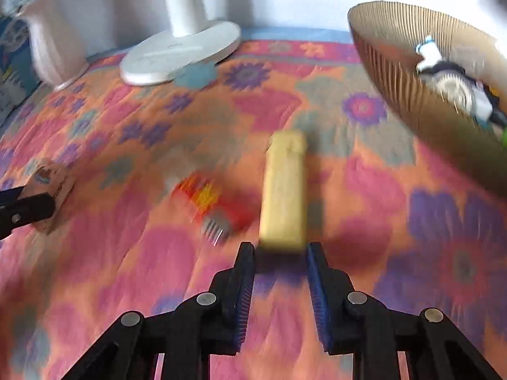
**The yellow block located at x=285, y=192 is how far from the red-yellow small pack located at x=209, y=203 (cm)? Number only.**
4.2

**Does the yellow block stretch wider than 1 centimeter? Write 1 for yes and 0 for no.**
1

